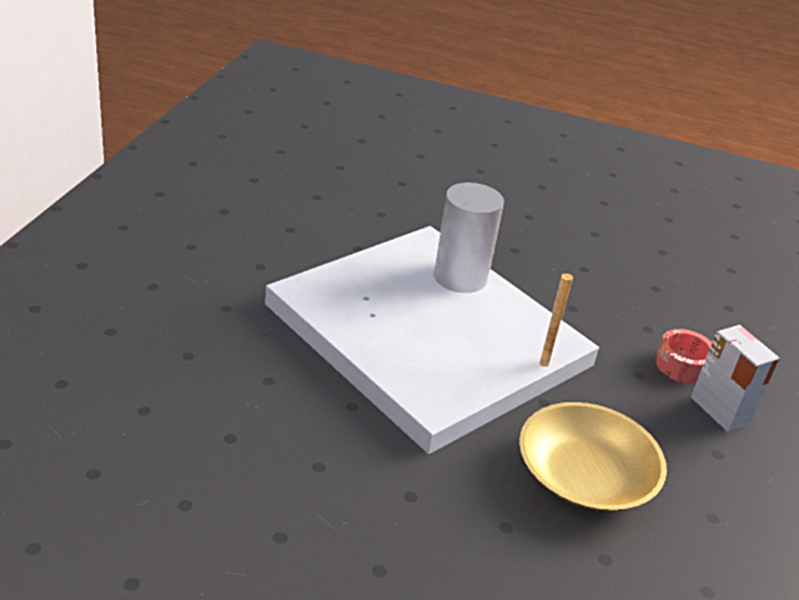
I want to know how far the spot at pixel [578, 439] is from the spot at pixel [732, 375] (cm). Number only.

10.8

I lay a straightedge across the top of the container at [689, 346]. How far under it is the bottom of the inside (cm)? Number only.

1.5

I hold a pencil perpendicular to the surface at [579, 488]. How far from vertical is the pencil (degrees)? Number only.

0

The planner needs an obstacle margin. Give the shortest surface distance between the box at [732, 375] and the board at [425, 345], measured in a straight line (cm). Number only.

6.7

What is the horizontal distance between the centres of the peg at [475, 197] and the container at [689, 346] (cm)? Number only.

16.7

